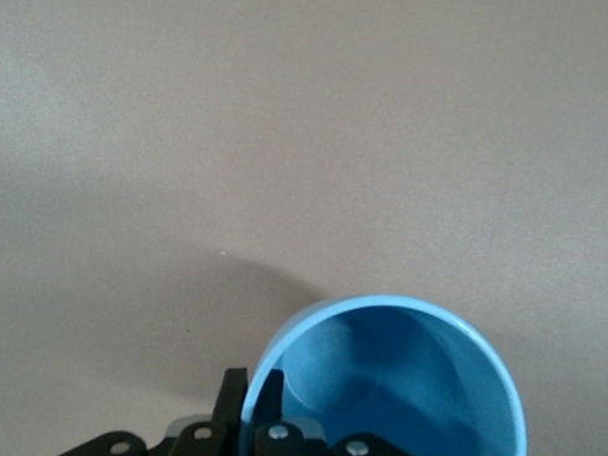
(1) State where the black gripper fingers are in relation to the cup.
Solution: The fingers are at the cup's left rim, with one inside the cup and one outside.
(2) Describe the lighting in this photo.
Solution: The lighting is soft and uneven, with a broad shadow falling across the left side of the surface.
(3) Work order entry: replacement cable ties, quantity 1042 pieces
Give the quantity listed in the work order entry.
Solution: The quantity listed is 1042 pieces.
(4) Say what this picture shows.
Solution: A black gripper holds the rim of a blue cup above a plain greyish-beige surface.
(5) Which is more close to camera, the blue cup seen at column 407, row 410 or point column 255, row 294?
Solution: The blue cup seen at column 407, row 410
(6) Can you tell me which is farther away, point column 72, row 155 or point column 202, row 444?
Solution: Point column 72, row 155
